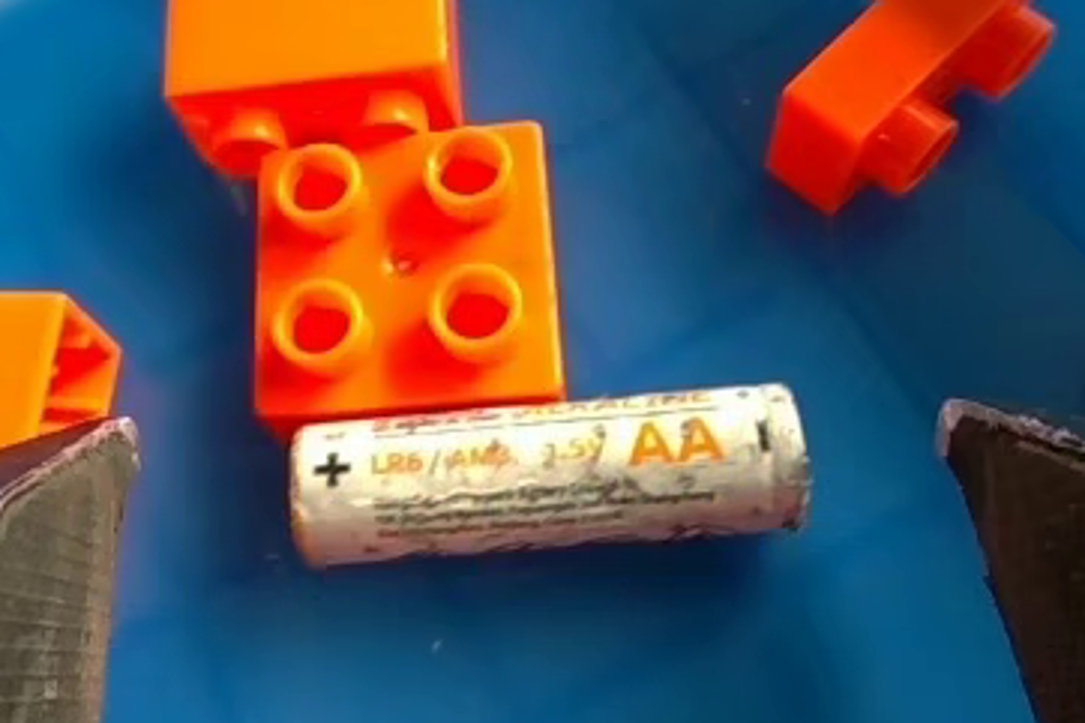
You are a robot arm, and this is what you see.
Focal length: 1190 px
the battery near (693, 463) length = 4.6 centimeters
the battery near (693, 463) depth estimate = 10.6 centimeters
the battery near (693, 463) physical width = 1.3 centimeters
